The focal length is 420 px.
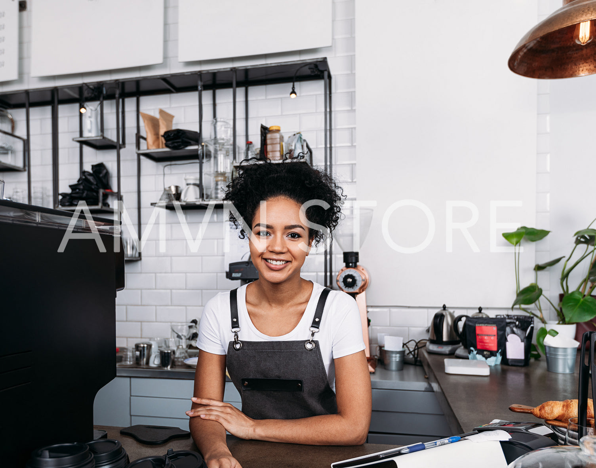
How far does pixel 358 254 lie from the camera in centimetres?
244

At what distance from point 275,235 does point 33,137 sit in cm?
290

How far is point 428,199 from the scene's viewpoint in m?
2.70

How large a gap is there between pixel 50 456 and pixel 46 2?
3.69m

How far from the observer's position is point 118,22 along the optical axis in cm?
314

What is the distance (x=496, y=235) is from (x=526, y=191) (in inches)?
12.5

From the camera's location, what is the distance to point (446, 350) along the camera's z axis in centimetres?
230

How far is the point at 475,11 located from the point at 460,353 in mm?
2096

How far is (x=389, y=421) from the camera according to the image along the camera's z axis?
7.00 ft

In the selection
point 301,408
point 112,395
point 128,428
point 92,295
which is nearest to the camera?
point 92,295

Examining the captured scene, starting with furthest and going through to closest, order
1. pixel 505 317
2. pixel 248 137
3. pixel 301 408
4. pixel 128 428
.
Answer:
pixel 248 137
pixel 505 317
pixel 301 408
pixel 128 428

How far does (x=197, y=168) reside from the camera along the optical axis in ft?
10.1

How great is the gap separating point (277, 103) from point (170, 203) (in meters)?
1.02

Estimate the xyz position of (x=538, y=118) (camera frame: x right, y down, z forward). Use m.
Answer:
(1.48, -0.72, 2.62)

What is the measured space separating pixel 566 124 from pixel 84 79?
344cm

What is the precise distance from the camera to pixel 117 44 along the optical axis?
3141mm

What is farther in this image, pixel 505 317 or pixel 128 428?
pixel 505 317

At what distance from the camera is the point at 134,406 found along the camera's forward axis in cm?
251

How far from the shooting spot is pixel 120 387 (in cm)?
253

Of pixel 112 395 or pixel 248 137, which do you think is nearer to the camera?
pixel 112 395

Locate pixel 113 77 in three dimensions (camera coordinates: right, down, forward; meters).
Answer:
(-1.43, -1.21, 3.27)

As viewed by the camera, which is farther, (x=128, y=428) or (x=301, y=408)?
(x=301, y=408)

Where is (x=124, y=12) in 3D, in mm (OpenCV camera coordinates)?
(-1278, -1637, 3121)
